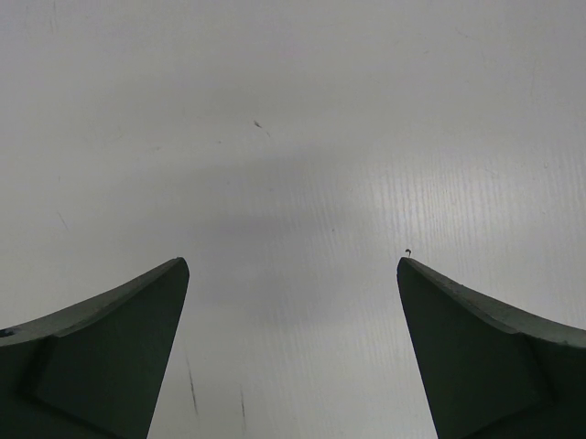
The distance from the camera to the bare table at (293,137) is 27.8 cm.
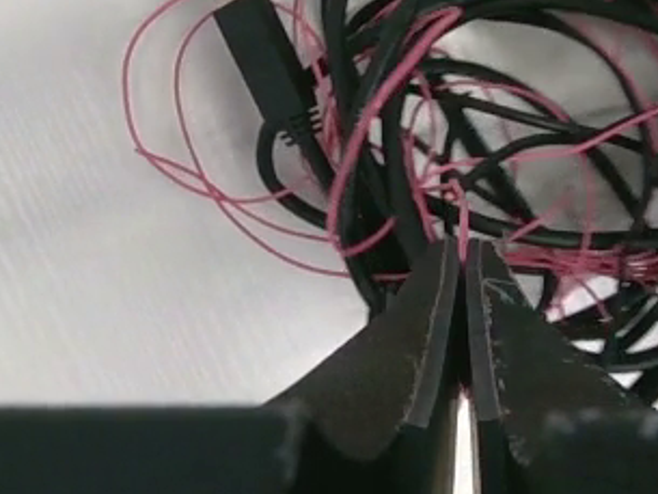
The distance from the camera to the surface at (372,393) is 8.4 cm.
